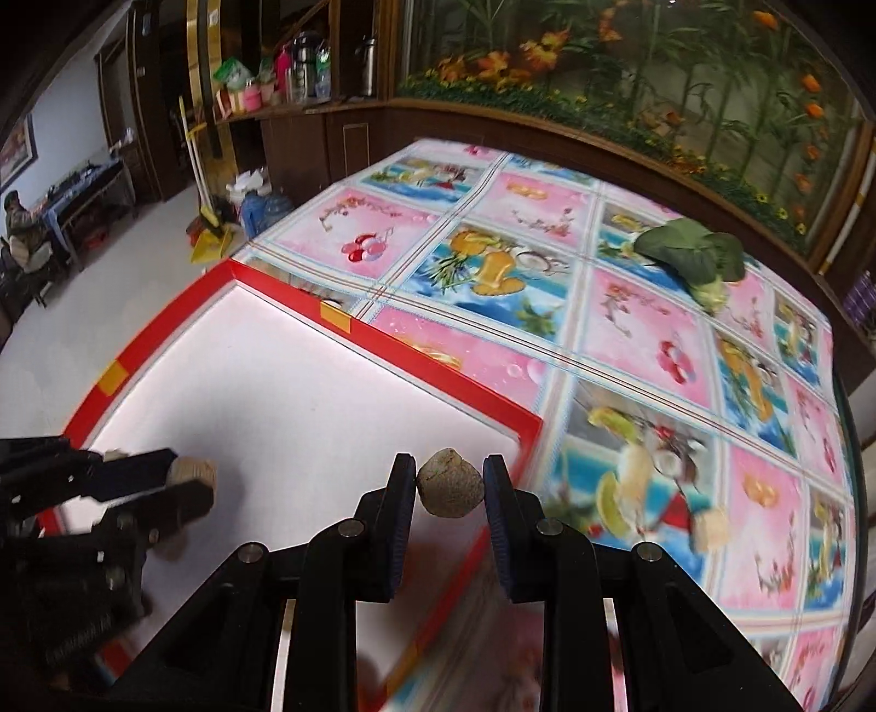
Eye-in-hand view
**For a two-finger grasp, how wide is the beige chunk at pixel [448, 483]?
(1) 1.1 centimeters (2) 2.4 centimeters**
2

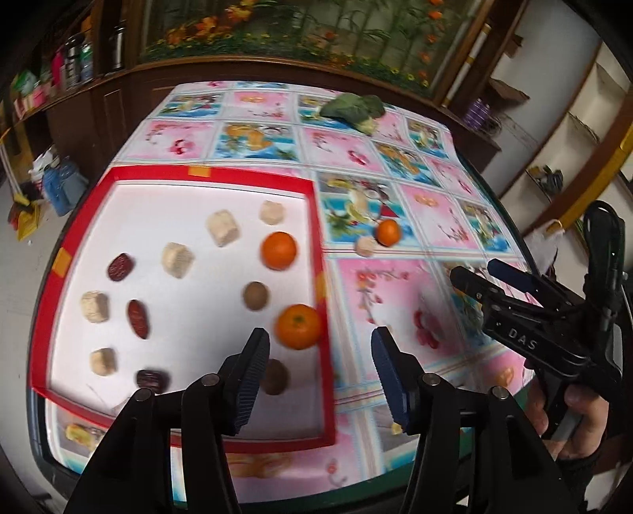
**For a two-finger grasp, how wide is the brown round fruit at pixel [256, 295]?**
2.1 centimeters

